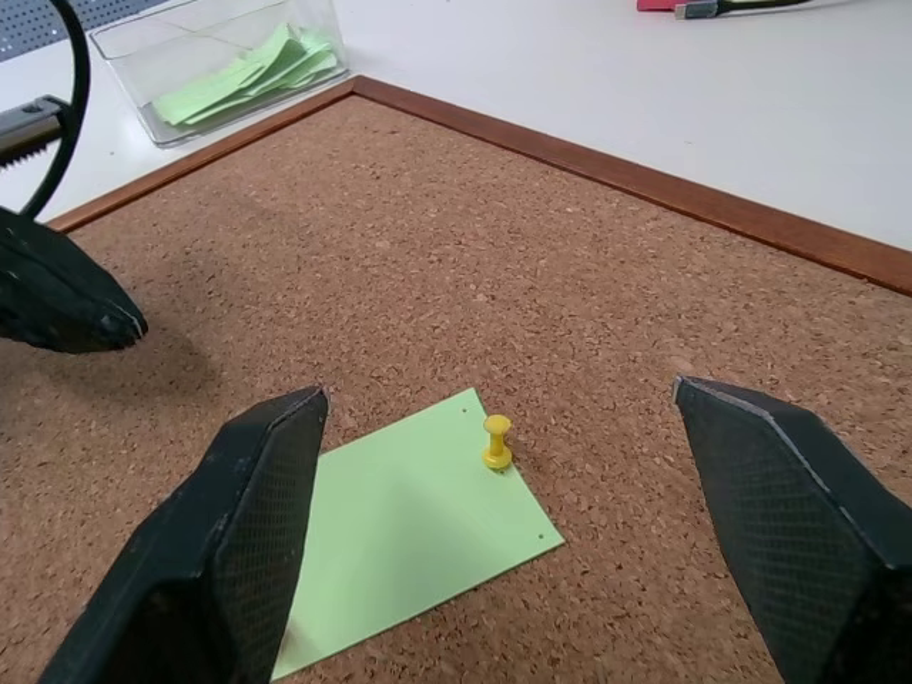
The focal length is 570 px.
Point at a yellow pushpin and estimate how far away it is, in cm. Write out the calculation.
Location: (499, 456)
Edges: (497, 415), (497, 469)
Size in pixels = 469 - 415 = 54 px
Real size ~ 1.4 cm
Distance from the camera = focal length * real size / size in pixels = 570 * 1.4 / 54 = 14.8 cm
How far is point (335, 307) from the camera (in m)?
0.200
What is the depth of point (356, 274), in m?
0.212
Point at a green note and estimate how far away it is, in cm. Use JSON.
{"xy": [413, 523], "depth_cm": 13.8}
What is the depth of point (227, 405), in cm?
17.5
